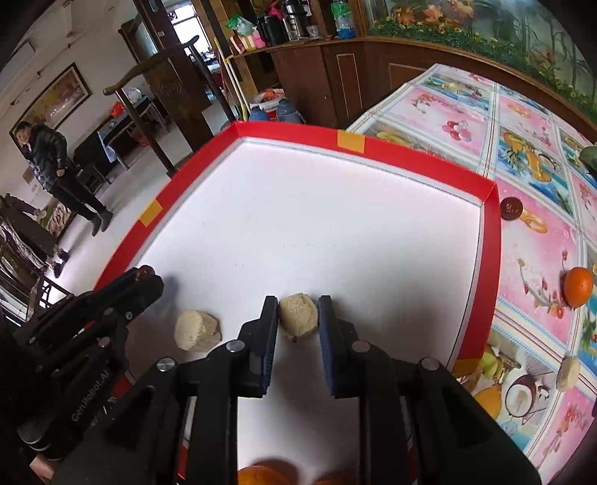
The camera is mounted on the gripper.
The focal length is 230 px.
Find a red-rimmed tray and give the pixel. (x=488, y=239)
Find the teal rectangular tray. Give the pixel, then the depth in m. I don't see any teal rectangular tray in this image.
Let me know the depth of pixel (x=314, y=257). 0.148 metres
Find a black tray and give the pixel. I can't tell, because I don't see any black tray.
